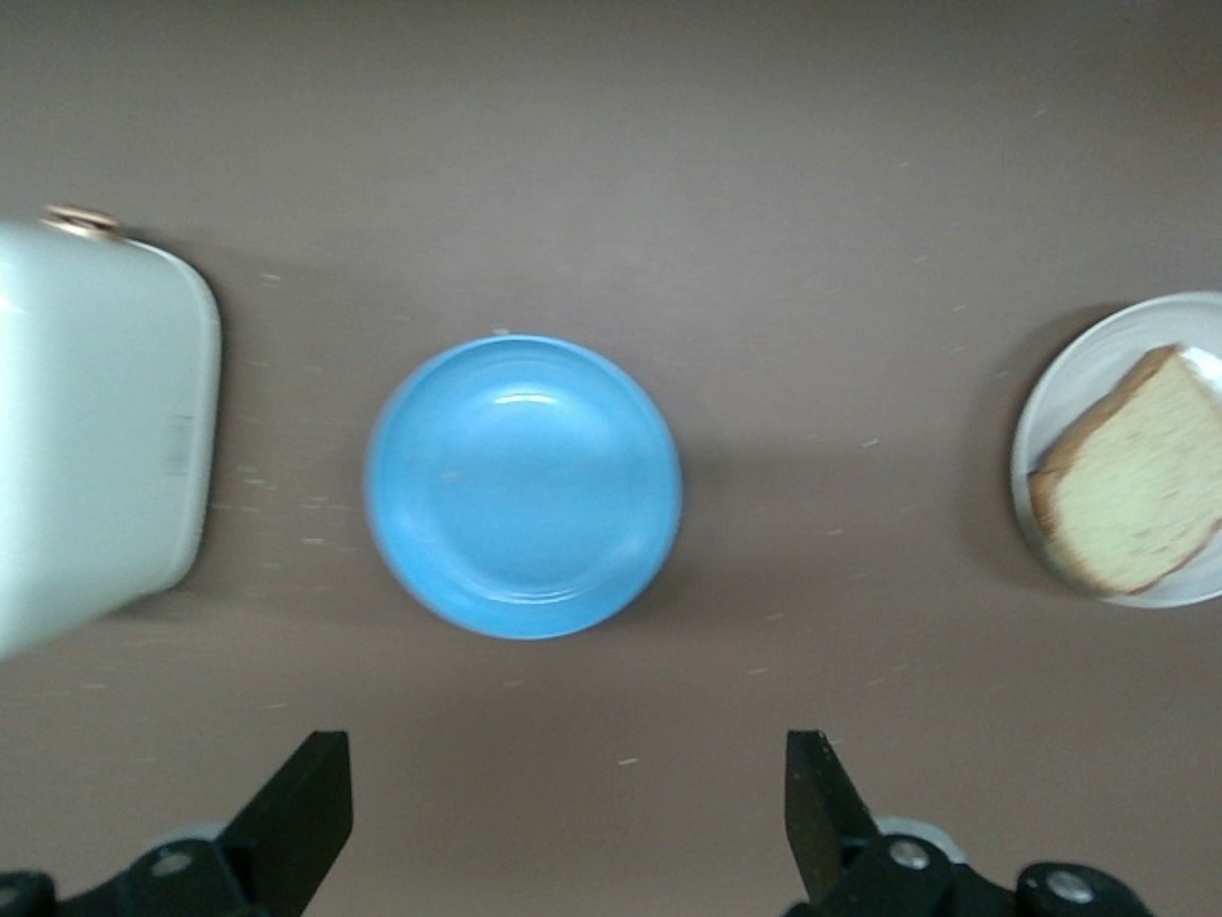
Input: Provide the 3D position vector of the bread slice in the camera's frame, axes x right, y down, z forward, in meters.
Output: 0.318, 0.016, 0.457
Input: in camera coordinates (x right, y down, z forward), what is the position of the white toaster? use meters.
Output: -0.265, -0.074, 0.381
